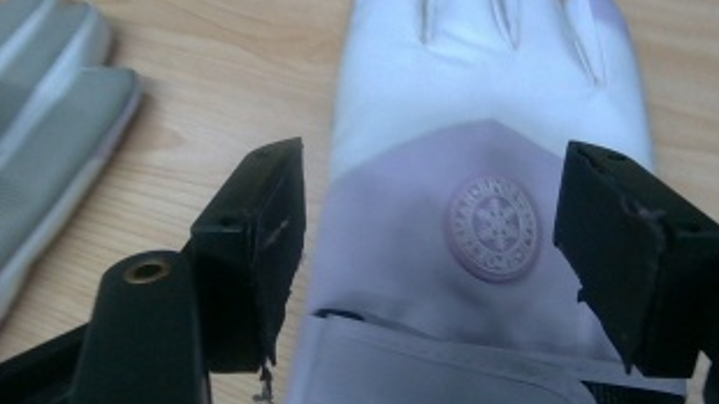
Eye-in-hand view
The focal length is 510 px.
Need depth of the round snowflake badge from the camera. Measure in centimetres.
The depth is 14.2 centimetres.

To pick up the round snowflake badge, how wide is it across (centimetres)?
Somewhere near 2.6 centimetres.

